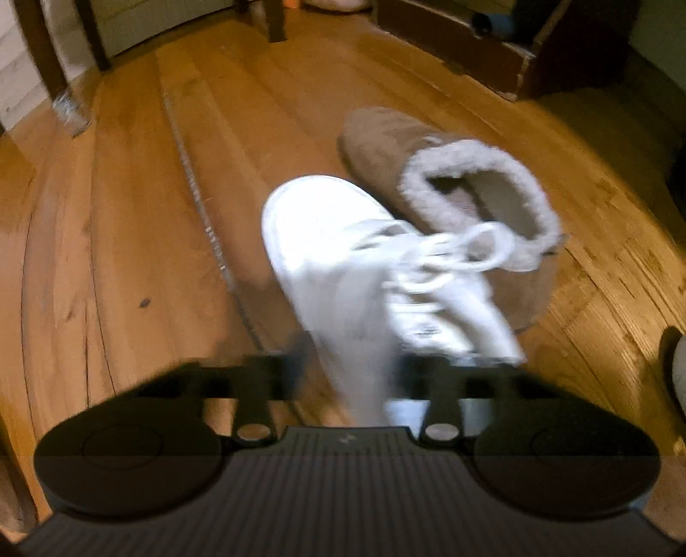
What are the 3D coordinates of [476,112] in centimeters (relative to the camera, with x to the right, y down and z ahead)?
(16.2, -20.8, 34.4)

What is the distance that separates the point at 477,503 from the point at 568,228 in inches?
11.54

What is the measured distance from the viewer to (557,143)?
0.319 metres

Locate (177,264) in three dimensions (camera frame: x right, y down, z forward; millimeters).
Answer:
(-142, -11, 242)

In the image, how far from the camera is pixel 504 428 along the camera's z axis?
2.34 inches

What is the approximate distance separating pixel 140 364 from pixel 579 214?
416mm

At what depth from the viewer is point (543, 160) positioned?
299 mm

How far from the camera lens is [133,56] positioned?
58.1 cm

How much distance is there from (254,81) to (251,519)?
0.502m

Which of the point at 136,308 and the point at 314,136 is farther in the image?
the point at 314,136

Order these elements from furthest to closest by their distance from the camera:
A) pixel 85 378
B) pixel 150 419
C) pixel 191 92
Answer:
pixel 191 92
pixel 85 378
pixel 150 419

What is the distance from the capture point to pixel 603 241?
0.243 metres

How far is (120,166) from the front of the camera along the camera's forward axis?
1.051ft

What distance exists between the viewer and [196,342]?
20.9cm

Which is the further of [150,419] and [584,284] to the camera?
[584,284]

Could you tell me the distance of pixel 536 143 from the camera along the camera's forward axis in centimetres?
31.5

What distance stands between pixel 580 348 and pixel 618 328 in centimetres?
5.5

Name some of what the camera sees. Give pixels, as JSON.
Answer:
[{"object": "sneaker", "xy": [343, 266]}, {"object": "slipper", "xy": [450, 202]}]
